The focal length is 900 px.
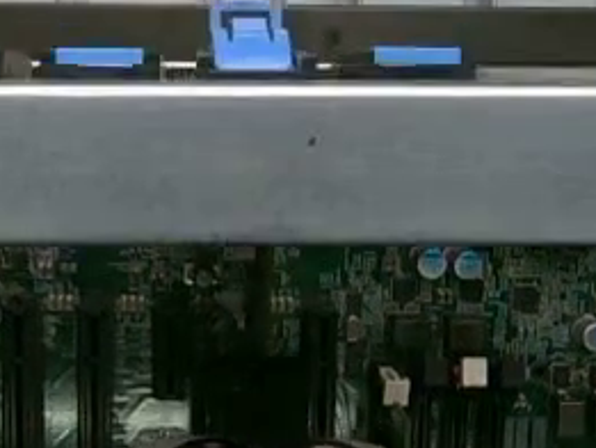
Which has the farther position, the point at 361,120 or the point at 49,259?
the point at 49,259

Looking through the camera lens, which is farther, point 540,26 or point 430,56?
point 540,26

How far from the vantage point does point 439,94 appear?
97mm

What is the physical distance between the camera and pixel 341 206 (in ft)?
0.319

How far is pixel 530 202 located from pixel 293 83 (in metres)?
0.028

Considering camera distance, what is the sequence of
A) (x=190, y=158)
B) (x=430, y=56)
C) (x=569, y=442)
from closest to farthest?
(x=190, y=158) < (x=430, y=56) < (x=569, y=442)

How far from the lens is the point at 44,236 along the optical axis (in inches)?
3.71

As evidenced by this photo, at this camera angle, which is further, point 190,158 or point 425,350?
point 425,350

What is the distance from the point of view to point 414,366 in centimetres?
25.5

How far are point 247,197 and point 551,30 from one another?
7.17 inches

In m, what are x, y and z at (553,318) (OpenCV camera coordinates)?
(0.070, 0.026, 0.265)

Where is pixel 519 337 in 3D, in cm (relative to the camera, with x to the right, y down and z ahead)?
(6.1, 3.1, 26.5)

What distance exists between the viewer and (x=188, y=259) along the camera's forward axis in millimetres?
250

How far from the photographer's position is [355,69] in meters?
0.116

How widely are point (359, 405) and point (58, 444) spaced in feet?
0.278

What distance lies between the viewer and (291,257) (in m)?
0.254

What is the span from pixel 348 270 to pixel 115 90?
0.554ft

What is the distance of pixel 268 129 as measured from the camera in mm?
95

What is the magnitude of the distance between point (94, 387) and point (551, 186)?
18.2 centimetres

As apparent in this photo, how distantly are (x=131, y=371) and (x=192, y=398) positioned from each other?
0.061 feet

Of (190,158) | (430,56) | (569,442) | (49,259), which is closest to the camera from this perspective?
(190,158)

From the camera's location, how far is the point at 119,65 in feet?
0.365

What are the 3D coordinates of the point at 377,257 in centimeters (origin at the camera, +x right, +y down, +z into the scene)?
(2.1, 0.9, 25.6)
